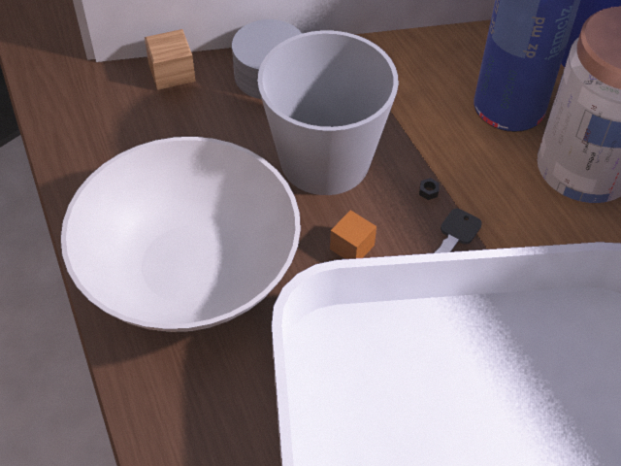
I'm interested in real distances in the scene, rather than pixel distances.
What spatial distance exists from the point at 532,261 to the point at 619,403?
0.097m

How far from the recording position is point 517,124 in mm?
670

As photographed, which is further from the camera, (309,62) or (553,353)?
(309,62)

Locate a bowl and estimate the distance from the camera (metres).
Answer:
[180, 233], 0.621 metres

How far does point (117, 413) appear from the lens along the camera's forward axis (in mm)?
549

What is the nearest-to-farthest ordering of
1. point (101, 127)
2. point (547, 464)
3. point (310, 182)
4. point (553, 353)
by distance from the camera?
point (547, 464)
point (553, 353)
point (310, 182)
point (101, 127)

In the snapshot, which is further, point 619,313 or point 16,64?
point 16,64

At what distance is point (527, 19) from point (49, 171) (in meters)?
0.339

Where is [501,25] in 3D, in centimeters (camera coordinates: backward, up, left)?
(-61.3, 13.6, -12.5)

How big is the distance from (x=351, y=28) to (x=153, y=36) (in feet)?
0.508

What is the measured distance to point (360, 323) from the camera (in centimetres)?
58.2

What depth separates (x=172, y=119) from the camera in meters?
0.686

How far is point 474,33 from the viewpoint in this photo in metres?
0.743

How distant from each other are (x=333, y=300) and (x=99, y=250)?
0.152 metres

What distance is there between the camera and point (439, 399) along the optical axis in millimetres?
552

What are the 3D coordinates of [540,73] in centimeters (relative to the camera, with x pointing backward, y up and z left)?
(-63.1, 10.7, -15.5)

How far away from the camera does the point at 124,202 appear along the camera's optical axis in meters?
0.615

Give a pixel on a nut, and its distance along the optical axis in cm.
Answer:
[430,184], 64.9 cm

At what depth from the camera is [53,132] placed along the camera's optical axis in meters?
0.678
